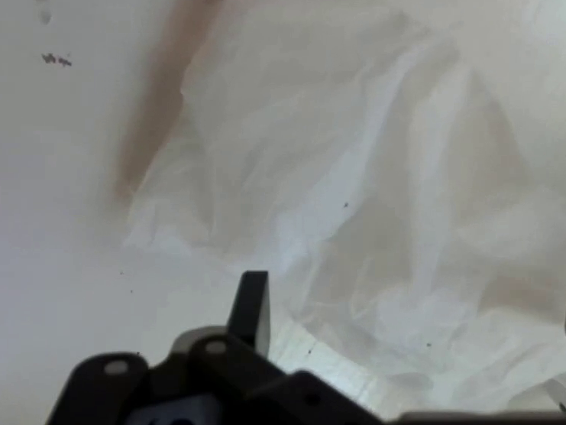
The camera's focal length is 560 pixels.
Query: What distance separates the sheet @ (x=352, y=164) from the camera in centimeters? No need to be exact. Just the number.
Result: 19
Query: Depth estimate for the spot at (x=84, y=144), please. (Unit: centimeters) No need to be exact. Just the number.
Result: 18
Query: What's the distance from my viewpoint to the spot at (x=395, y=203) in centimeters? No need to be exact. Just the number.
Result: 19
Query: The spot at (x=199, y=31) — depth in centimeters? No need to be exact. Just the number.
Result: 17
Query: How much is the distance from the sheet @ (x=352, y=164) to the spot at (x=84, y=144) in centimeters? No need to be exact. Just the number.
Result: 9
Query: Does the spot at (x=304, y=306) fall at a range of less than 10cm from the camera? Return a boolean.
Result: False
